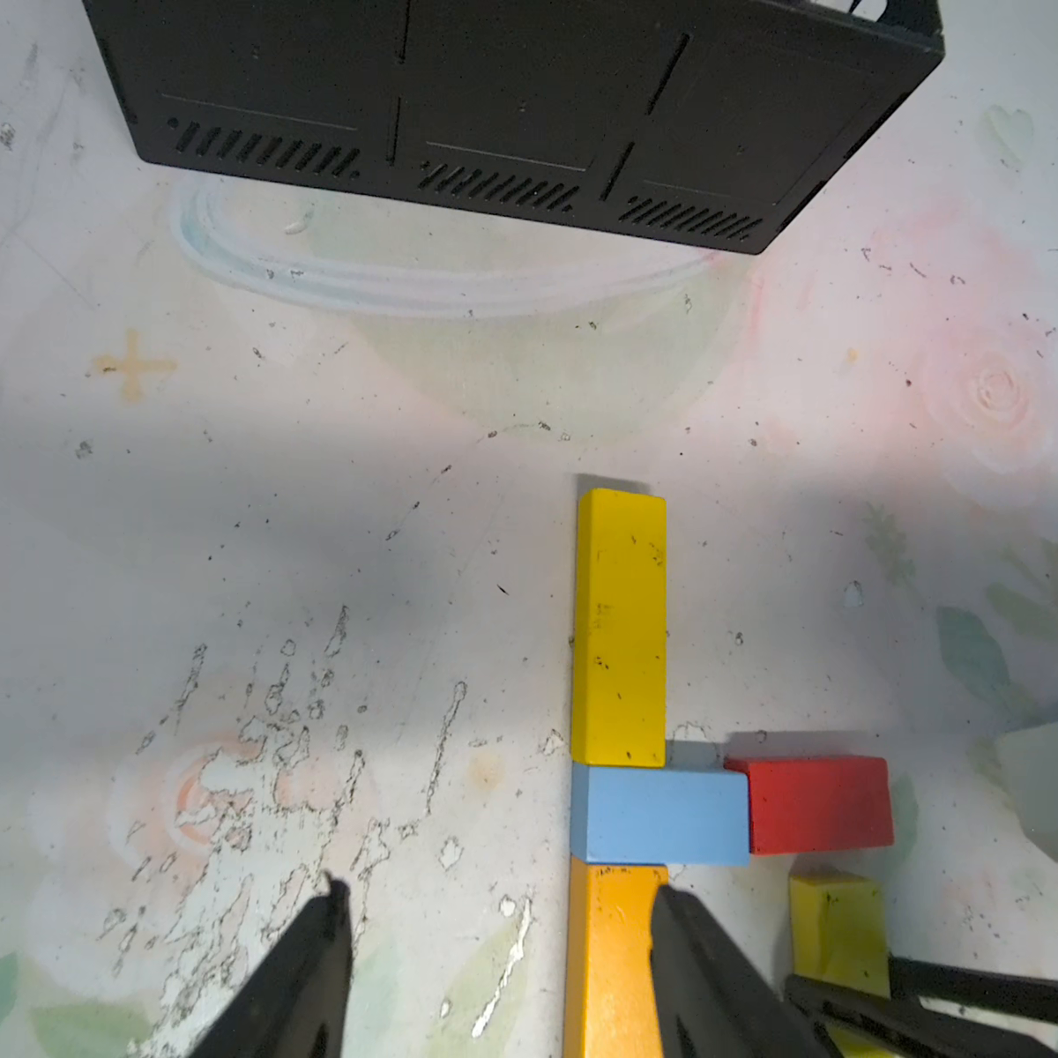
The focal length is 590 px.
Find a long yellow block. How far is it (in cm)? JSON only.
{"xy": [621, 519], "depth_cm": 21.3}
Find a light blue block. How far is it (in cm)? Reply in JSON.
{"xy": [656, 817], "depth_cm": 19.7}
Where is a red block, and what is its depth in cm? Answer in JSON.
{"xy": [821, 799], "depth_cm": 21.3}
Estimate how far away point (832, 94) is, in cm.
19.4
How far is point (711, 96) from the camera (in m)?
0.19
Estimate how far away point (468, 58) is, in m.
0.18
